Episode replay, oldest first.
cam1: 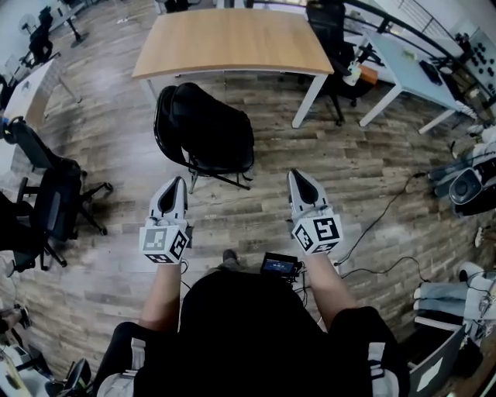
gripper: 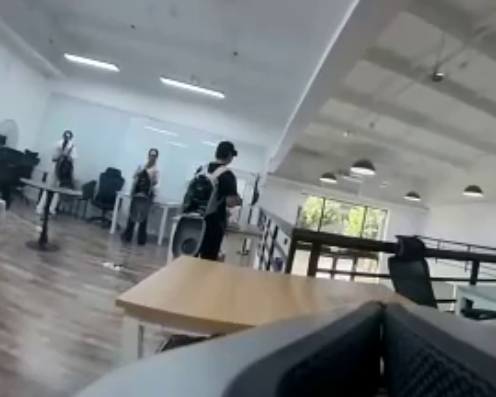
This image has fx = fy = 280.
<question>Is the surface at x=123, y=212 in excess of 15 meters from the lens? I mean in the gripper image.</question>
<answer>no</answer>
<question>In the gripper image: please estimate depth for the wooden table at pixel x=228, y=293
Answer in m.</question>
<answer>1.14 meters</answer>
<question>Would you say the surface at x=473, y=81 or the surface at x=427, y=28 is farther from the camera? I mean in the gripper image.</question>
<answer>the surface at x=473, y=81</answer>
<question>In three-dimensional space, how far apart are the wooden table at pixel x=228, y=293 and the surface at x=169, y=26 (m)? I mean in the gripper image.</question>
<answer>5.07 meters</answer>
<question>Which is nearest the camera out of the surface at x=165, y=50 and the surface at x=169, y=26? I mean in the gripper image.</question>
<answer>the surface at x=169, y=26</answer>
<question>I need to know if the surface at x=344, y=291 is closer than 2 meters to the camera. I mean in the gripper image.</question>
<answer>yes</answer>
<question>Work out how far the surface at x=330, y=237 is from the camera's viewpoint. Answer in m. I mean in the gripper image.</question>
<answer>1.74 meters</answer>
